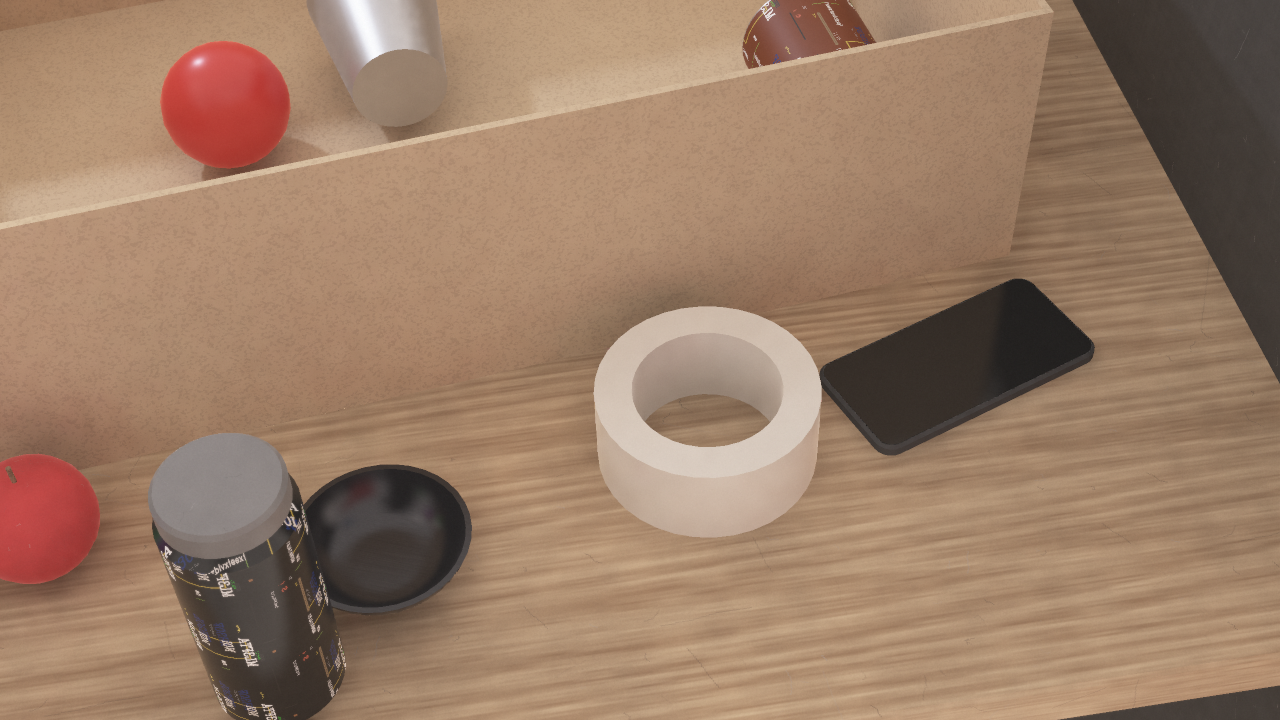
> Which is the more distant of the bowl at [387, 537] and the spot at pixel [258, 606]?
(1) the spot at pixel [258, 606] (2) the bowl at [387, 537]
(2)
> Estimate the distance from the camera to the spot at pixel [118, 300].
(1) 2.134 m (2) 1.332 m (3) 3.419 m (4) 0.831 m
(4)
> How far into the scene is the spot at pixel [688, 7], counting from the camera?
(1) 6.812 m (2) 2.087 m (3) 3.770 m (4) 1.155 m
(4)
> How far does the camera sit from the spot at pixel [220, 55]?
(1) 0.192 m (2) 0.334 m (3) 1.012 m (4) 0.581 m
(3)
> What is the distance between the bowl at [387, 537] and the spot at pixel [258, 606], measured point to point?
(1) 0.088 m (2) 0.147 m
(2)
> Measure the phone at [955, 365] to the jar at [247, 577], straight line.
(1) 0.134 m (2) 0.280 m (3) 0.404 m (4) 0.194 m
(3)
> Estimate how far from the lens the jar at [247, 577] is.
(1) 0.709 m (2) 0.423 m
(1)
> How much distance lies between the spot at pixel [688, 7] and the spot at pixel [603, 419], point to point?
(1) 0.401 m (2) 0.202 m
(1)
